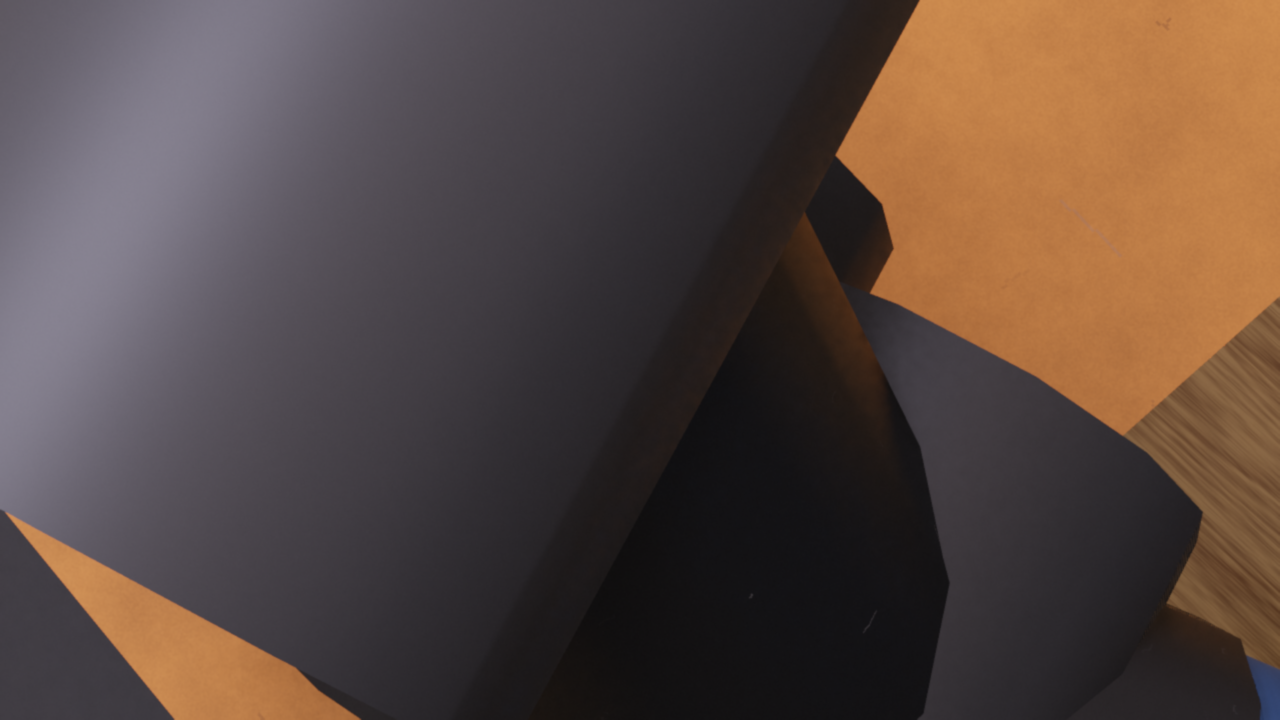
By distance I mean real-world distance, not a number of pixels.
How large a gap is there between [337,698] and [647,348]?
0.912 ft

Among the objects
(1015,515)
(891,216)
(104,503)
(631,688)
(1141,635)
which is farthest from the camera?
(891,216)

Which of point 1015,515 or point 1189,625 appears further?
point 1189,625

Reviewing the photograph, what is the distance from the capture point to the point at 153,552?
18.9cm

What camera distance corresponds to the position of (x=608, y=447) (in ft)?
0.714

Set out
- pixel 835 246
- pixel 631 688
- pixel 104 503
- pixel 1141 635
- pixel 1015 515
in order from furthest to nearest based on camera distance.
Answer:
1. pixel 835 246
2. pixel 1141 635
3. pixel 1015 515
4. pixel 631 688
5. pixel 104 503

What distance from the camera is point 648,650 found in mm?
278

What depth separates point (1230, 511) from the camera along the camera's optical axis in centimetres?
142.8

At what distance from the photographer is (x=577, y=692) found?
0.283 metres

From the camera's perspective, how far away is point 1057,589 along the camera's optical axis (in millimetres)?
334

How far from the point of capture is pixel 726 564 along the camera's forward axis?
272mm

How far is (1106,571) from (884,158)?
20.9 centimetres

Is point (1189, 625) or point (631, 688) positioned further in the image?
point (1189, 625)

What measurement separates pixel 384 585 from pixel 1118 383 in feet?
1.150

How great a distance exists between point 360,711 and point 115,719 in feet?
0.226

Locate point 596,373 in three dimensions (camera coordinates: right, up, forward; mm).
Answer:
(-4, -1, 212)

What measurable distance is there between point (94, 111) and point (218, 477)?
34 millimetres

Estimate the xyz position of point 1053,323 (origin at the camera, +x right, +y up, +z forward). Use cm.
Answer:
(10.0, 0.9, 52.5)

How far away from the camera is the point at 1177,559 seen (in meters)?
0.355

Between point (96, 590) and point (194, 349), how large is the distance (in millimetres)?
338

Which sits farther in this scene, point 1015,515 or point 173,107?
point 1015,515

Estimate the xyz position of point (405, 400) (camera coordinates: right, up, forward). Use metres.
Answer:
(-0.021, -0.004, 0.197)

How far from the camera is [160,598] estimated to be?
51.1cm
